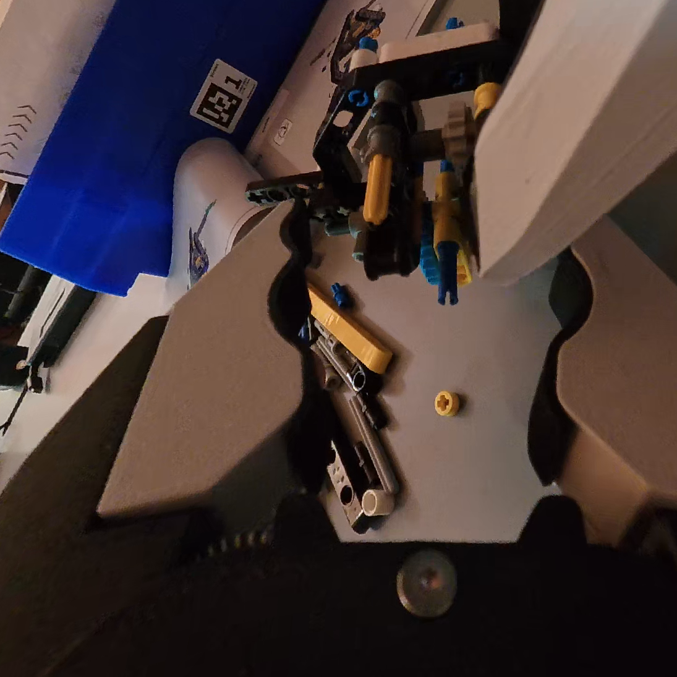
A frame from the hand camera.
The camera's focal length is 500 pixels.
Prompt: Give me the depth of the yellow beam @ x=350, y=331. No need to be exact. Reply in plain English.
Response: From the look of it, the yellow beam @ x=350, y=331 is 8 in from the camera.

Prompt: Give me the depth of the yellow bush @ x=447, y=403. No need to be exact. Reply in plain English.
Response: From the look of it, the yellow bush @ x=447, y=403 is 6 in from the camera.

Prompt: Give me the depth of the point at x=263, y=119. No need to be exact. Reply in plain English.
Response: From the look of it, the point at x=263, y=119 is 13 in from the camera.

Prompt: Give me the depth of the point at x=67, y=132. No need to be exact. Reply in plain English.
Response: From the look of it, the point at x=67, y=132 is 12 in from the camera.

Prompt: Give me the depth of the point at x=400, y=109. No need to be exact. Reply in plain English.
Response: From the look of it, the point at x=400, y=109 is 4 in from the camera.

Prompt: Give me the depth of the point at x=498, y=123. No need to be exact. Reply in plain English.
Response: From the look of it, the point at x=498, y=123 is 2 in from the camera.

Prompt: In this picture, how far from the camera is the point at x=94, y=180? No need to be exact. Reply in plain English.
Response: The depth at the point at x=94, y=180 is 13 in.

